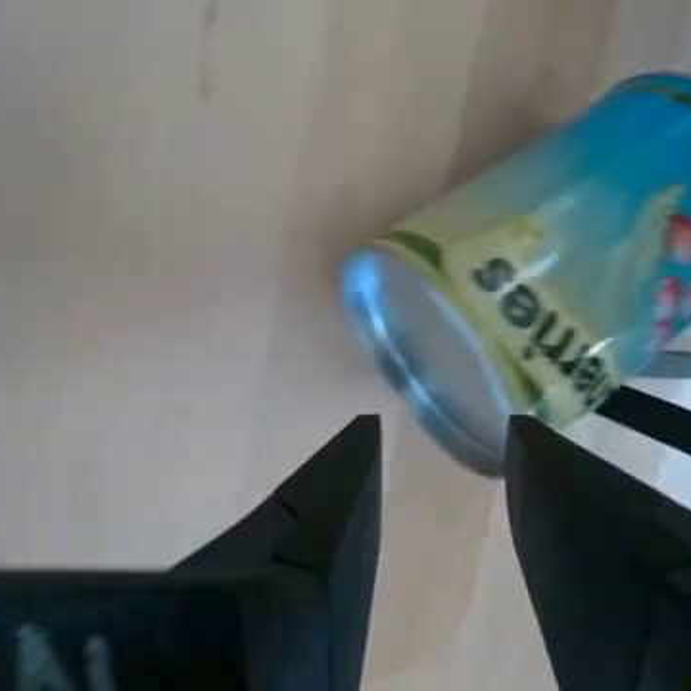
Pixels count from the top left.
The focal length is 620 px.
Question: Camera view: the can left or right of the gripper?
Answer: right

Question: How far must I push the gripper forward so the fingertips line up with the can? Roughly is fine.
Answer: 19 mm

